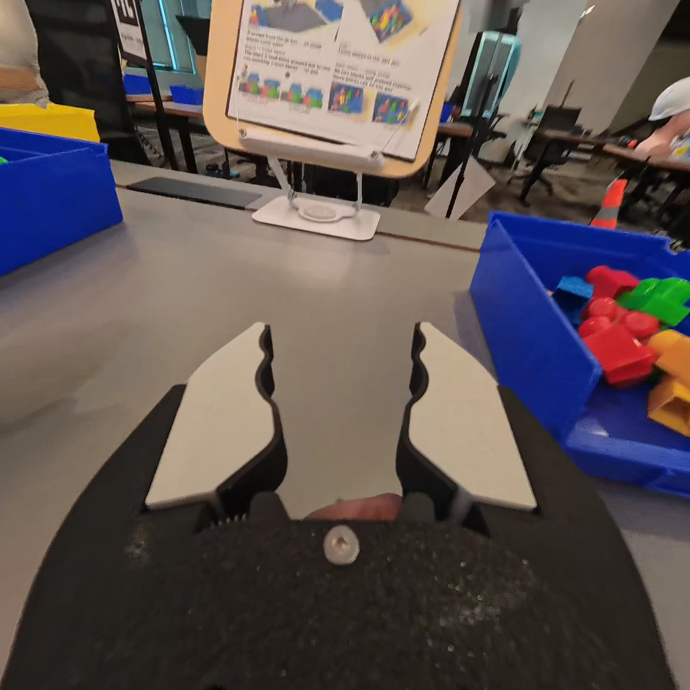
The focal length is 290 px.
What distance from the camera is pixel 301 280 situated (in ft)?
1.269

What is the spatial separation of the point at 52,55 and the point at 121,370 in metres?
1.778

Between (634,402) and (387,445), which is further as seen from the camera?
(634,402)

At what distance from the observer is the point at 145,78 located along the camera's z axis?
7.435ft

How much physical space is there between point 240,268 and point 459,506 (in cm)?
39.6

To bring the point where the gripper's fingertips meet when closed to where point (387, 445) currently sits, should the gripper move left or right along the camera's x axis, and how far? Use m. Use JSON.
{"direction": "right", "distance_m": 0.032}

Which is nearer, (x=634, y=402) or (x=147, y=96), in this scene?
(x=634, y=402)

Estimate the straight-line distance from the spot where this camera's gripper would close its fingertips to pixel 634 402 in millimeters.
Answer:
313

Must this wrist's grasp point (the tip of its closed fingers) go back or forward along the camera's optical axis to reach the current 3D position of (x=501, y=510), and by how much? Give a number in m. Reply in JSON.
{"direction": "back", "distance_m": 0.085}

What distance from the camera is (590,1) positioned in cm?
439.7

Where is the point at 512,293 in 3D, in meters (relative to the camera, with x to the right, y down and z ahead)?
(0.155, -0.048, 0.268)

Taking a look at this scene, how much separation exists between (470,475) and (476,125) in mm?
2074

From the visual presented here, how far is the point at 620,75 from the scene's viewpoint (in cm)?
474.2

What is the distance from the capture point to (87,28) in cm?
110.5

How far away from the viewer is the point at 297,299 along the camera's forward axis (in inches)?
13.84

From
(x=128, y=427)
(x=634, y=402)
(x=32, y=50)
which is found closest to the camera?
(x=128, y=427)

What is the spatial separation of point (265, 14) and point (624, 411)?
643 millimetres

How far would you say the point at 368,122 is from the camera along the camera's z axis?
406mm

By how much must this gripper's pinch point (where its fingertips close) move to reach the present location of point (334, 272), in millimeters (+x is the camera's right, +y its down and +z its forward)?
(-14, -93, 268)

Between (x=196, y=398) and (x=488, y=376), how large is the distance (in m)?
0.090

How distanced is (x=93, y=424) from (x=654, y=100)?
790.3 cm

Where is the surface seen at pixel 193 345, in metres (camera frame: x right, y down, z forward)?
(-0.144, 0.001, 0.276)

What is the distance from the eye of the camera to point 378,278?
1.359 ft

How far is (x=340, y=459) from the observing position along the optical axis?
8.17 inches

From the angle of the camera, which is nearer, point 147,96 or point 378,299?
point 378,299

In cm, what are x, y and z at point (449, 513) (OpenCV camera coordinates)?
(2.4, 3.9, 6.6)

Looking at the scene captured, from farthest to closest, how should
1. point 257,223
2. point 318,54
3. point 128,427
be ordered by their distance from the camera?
point 257,223
point 318,54
point 128,427
